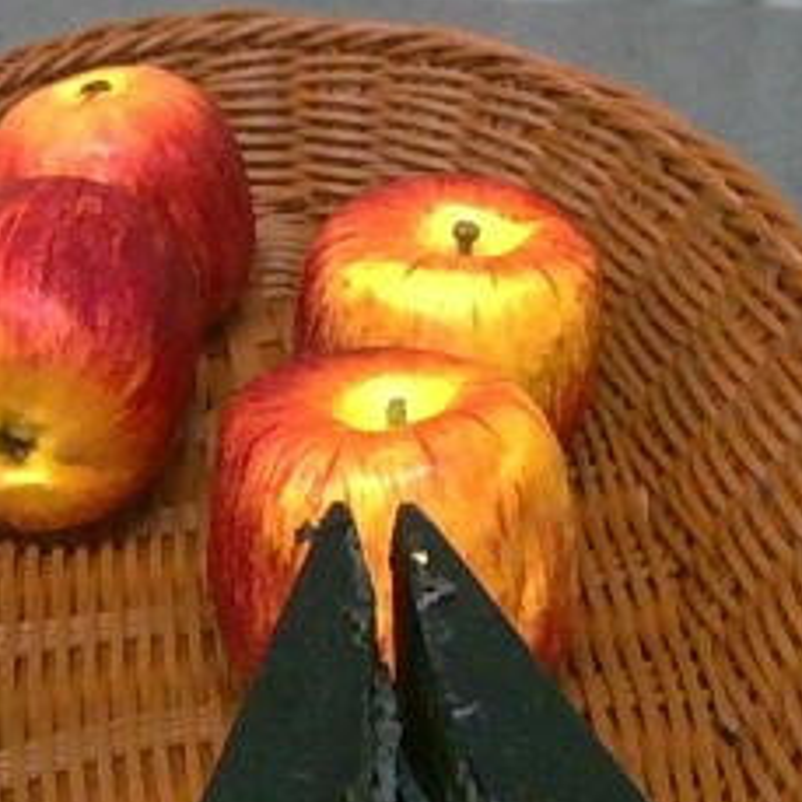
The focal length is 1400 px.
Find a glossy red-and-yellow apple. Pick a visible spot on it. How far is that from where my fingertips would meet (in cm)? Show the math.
Where the fingertips would meet: pixel (342, 528), depth ≈ 10.2 cm
Glossy red-and-yellow apple: pixel (131, 124), depth ≈ 33.9 cm
Forward = object depth - fingertip depth = 33.9 - 10.2 = 23.7 cm
Right of the fingertips ≈ -3.0 cm
Down from the fingertips ≈ -4.8 cm
Total distance = √(forward² + right² + down²) = √(23.7² + (-3.0)² + (-4.8)²) = 24.4 cm
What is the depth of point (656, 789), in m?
0.254
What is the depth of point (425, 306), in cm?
28.9
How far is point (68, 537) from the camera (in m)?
0.313
